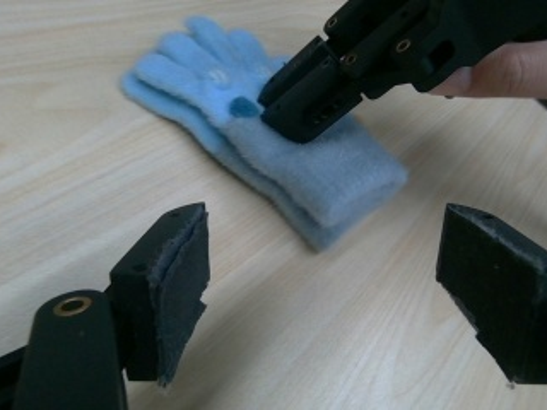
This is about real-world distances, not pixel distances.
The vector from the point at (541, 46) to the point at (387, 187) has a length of 7.8 centimeters.
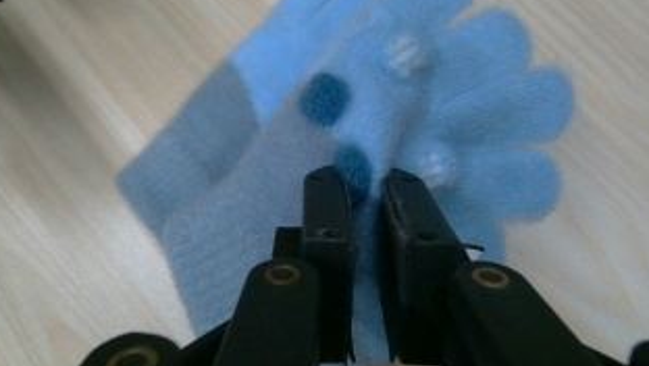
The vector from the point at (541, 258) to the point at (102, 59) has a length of 19.8 centimeters.
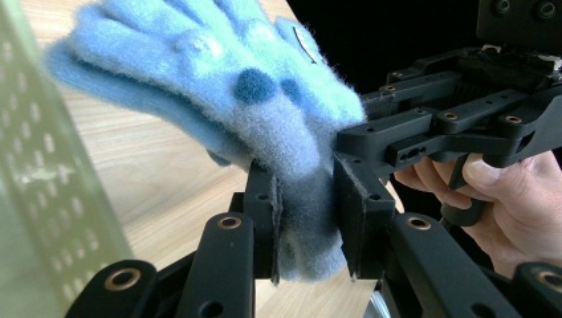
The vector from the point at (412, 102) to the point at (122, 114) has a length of 20.9 centimeters.
